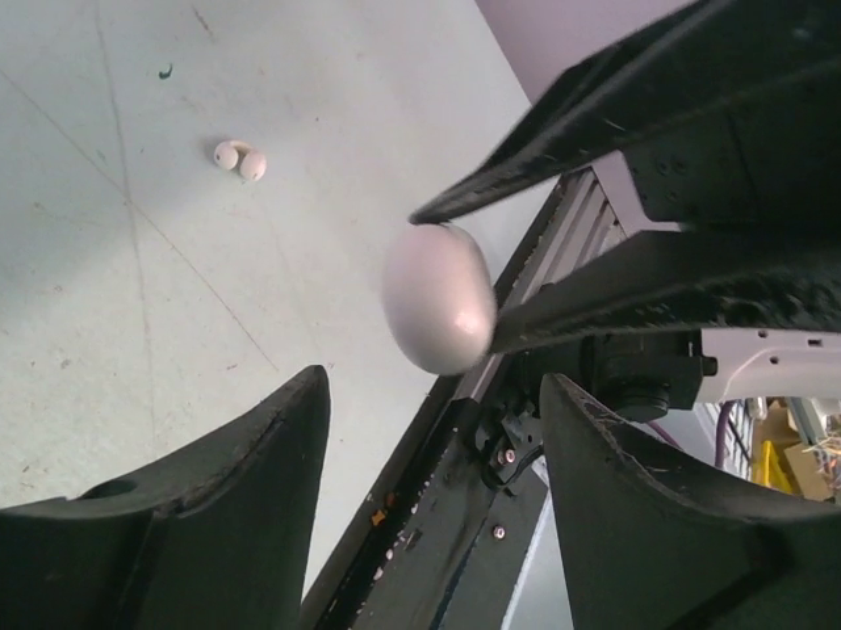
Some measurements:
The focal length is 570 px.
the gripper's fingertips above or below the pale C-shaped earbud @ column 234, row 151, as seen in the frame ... below
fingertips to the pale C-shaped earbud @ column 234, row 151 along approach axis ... 18.7 centimetres
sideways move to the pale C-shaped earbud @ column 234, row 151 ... 11.1 centimetres left
